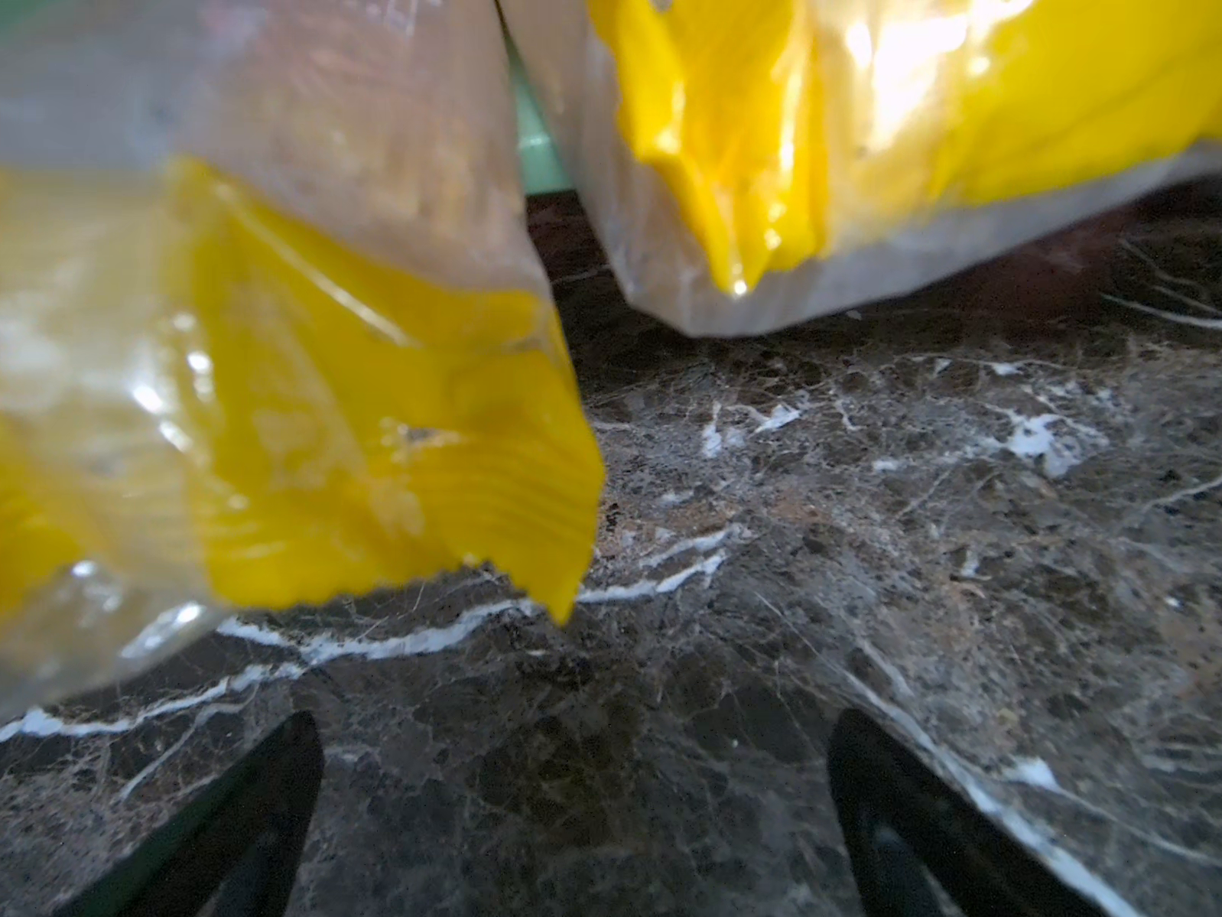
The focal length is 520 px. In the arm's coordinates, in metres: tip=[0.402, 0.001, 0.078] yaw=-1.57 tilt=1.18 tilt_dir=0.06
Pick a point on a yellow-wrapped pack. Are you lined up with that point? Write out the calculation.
Yellow-wrapped pack: pixel (808, 154)
Spot straight below the gripper: (598, 801)
Error right in the picture ≈ 0.033 m
Error up in the picture ≈ 0.028 m
Picture right, in the arm's axes = (cos(yaw), sin(yaw)) = (cos(-1.57), sin(-1.57)) = (0.001, -1.000)
Picture up, in the arm's axes = (-sin(yaw), cos(yaw)) = (1.000, 0.001)
Move = error right * picture right + error up * picture up = 0.033 * (0.001, -1.000) + 0.028 * (1.000, 0.001) = (0.028, -0.033) m
New position = tip + move = (0.402, 0.001) + (0.028, -0.033) = (0.430, -0.032) m
Length of the move = sqrt(0.028^2 + (-0.033)^2) = 0.043 m
Lined up (within 0.02 m)? 0.043 >= 0.02, so no
